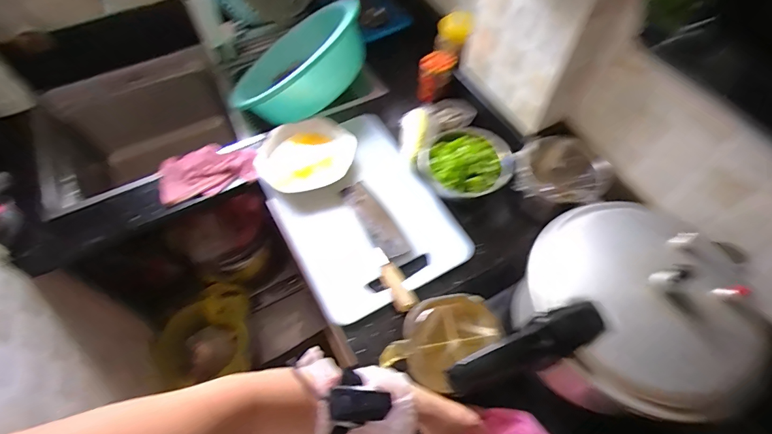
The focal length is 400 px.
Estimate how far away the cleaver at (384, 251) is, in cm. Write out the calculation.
Opposite edges: (356, 182), (413, 306)
Physical span ≈ 26.8 cm
Span in pixels = √((413 - 356)² + (306 - 182)²) = 136 px
Depth = focal length × physical span / span in pixels = 400 × 26.8 / 136 = 78.8 cm
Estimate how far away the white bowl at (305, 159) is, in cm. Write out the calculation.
Opposite edges: (253, 166), (357, 141)
Physical span ≈ 23.3 cm
Span in pixels = √((357 - 253)² + (166 - 141)²) = 107 px
Depth = focal length × physical span / span in pixels = 400 × 23.3 / 107 = 87.1 cm
